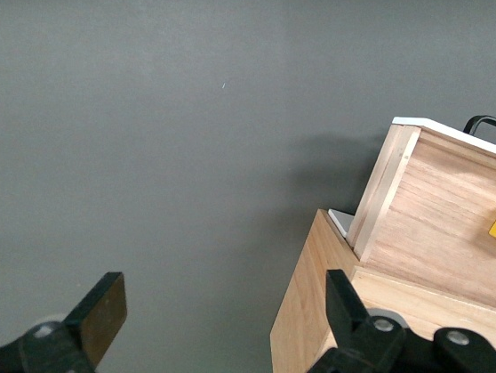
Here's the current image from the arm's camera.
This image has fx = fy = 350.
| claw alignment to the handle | 30.4 centimeters right and 9.0 centimeters up |
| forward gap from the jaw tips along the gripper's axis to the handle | 25.6 centimeters |
